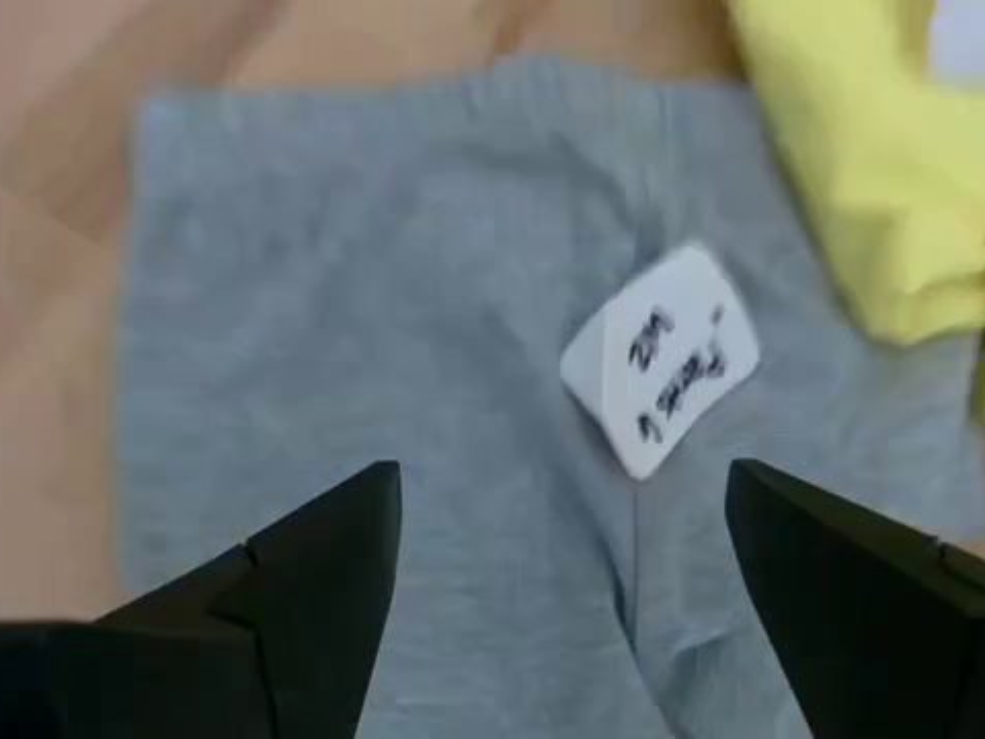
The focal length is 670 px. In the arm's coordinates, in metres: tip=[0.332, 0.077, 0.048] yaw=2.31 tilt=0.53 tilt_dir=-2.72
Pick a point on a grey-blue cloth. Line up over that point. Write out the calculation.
Grey-blue cloth: pixel (392, 235)
Where the gripper would land: (513, 482)
Gap right in the picture ≈ -0.027 m
Gap up in the picture ≈ 0.053 m
Picture right, in the arm's axes = (cos(yaw), sin(yaw)) = (cos(2.31), sin(2.31)) = (-0.674, 0.739)
Picture up, in the arm's axes = (-sin(yaw), cos(yaw)) = (-0.739, -0.674)
Move = gap right × picture right + gap up × picture up = -0.027 × (-0.674, 0.739) + 0.053 × (-0.739, -0.674) = (-0.021, -0.056) m
New position = tip + move = (0.332, 0.077) + (-0.021, -0.056) = (0.311, 0.021) m
Distance to move = √((-0.021)² + (-0.056)²) = 0.060 m
Already lined up (within 0.02 m)? 0.060 ≥ 0.02, so no
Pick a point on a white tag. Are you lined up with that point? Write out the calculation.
White tag: pixel (661, 356)
Where the gripper would land: (513, 482)
Gap right in the picture ≈ 0.032 m
Gap up in the picture ≈ 0.028 m
Picture right, in the arm's axes = (cos(yaw), sin(yaw)) = (cos(2.31), sin(2.31)) = (-0.674, 0.739)
Picture up, in the arm's axes = (-sin(yaw), cos(yaw)) = (-0.739, -0.674)
Move = gap right × picture right + gap up × picture up = 0.032 × (-0.674, 0.739) + 0.028 × (-0.739, -0.674) = (-0.042, 0.005) m
New position = tip + move = (0.332, 0.077) + (-0.042, 0.005) = (0.290, 0.082) m
Distance to move = √((-0.042)² + 0.005²) = 0.042 m
Lined up (within 0.02 m)? 0.042 ≥ 0.02, so no
